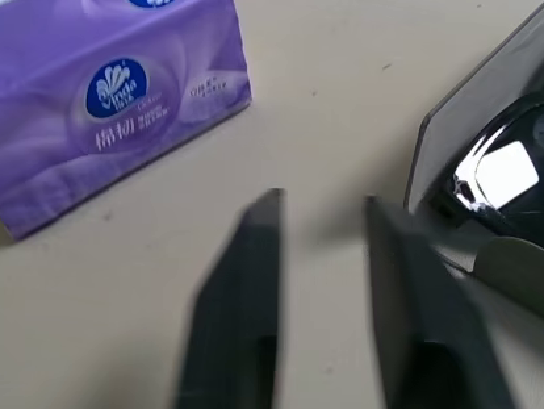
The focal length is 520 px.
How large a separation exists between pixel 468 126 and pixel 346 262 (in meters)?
0.064

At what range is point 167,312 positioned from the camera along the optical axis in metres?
0.180

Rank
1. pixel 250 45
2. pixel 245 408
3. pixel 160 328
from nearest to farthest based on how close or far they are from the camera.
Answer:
pixel 245 408
pixel 160 328
pixel 250 45

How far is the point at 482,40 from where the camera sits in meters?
0.263

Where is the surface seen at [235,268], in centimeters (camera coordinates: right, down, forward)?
(-0.7, 1.2, 9.6)

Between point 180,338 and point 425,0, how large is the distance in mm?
234

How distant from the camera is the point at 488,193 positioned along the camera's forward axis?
175 millimetres

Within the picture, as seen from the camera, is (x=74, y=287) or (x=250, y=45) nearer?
(x=74, y=287)

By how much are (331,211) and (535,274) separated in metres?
0.076

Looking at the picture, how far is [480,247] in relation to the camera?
0.164 m

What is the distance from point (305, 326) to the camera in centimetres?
17.1

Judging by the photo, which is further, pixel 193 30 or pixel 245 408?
pixel 193 30

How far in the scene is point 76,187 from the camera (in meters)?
0.205

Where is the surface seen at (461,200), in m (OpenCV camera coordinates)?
(0.064, -0.001, 0.174)

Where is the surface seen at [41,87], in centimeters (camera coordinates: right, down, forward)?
(-7.8, -4.0, 17.4)

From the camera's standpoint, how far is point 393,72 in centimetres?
25.4

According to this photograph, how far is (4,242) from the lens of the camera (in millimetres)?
208

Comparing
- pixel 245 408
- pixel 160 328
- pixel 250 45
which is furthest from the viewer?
pixel 250 45

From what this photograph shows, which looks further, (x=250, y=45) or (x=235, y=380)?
(x=250, y=45)

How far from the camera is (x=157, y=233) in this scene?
8.01 inches

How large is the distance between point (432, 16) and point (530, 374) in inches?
7.94

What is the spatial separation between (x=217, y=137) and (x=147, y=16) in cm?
6.5

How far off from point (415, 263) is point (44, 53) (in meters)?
0.146
